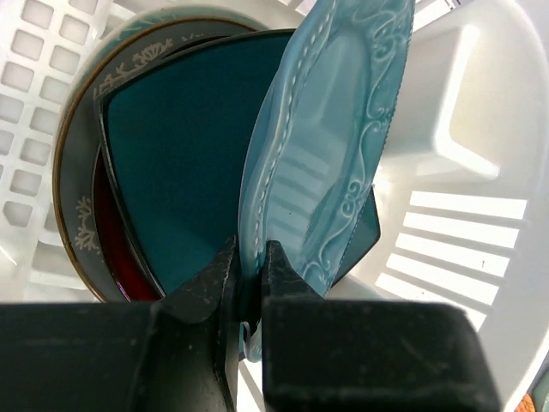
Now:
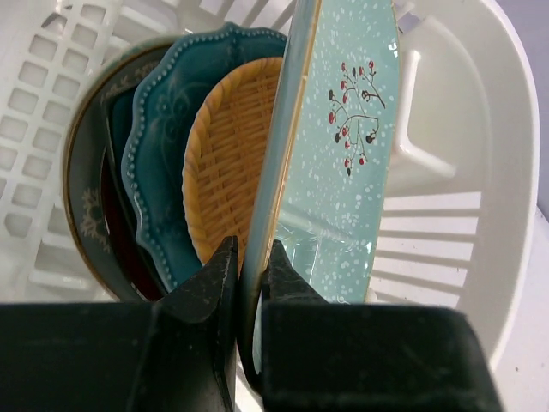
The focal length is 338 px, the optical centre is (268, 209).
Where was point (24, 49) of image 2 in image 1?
[16, 14]
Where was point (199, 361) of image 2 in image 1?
on the gripper
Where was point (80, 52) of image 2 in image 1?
[79, 19]
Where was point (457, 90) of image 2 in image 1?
[515, 78]
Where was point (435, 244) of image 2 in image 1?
[464, 251]
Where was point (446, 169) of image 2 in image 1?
[488, 169]
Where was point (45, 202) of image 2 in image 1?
[45, 190]
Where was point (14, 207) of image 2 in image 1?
[12, 194]
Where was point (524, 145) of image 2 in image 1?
out of view
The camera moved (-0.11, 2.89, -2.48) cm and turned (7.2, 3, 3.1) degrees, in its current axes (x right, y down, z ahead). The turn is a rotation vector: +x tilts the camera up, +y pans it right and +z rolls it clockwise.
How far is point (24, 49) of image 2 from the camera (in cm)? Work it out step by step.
Match in image 1: (16, 14)
Lens distortion: small
With the camera's turn undone = (16, 14) rotated by (-7.2, -3, -3.1) degrees = (-5, 74)
Shift in x = -5 - 24 = -29 px
Pixels from centre = -5 - 268 = -273 px
Depth = (focal length * move right - pixels from centre * move ahead) / shift = (338 * (-0.11) - (-273) * (-2.48)) / (-29) = (-37.18 - 677.04) / (-29) = -714.22 / (-29) = 24.6 cm
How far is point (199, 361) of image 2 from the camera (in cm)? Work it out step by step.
Match in image 1: it moves with the camera, so can't triangulate
Depth ≈ 6.0 cm
